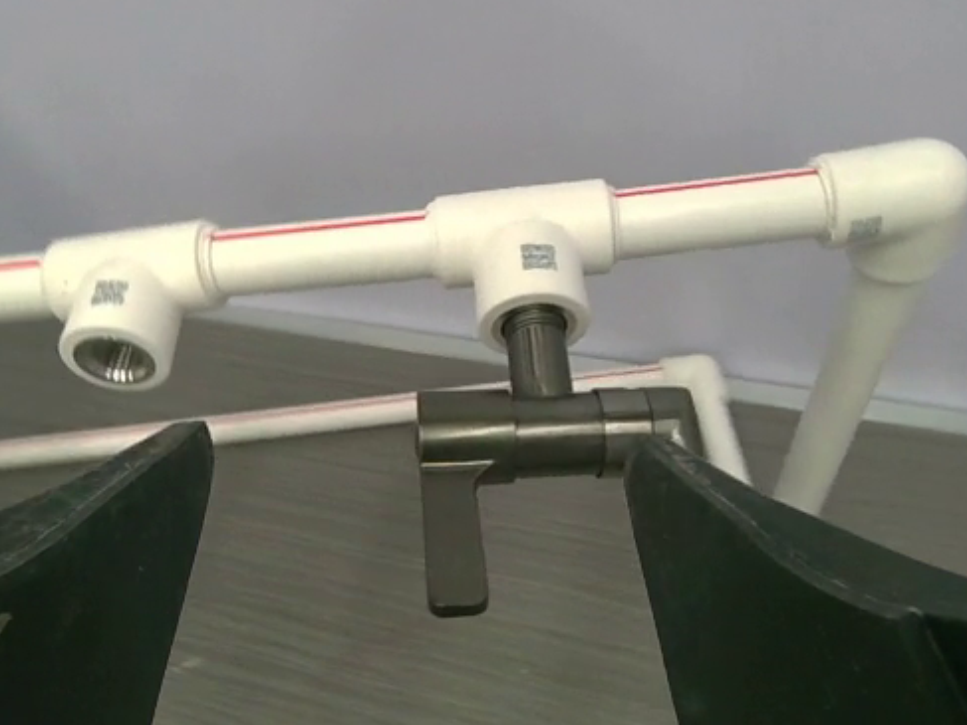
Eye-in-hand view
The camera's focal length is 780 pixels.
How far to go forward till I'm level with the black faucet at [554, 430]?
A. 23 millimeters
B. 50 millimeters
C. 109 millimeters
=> B
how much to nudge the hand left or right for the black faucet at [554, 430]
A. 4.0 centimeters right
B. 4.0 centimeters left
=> A
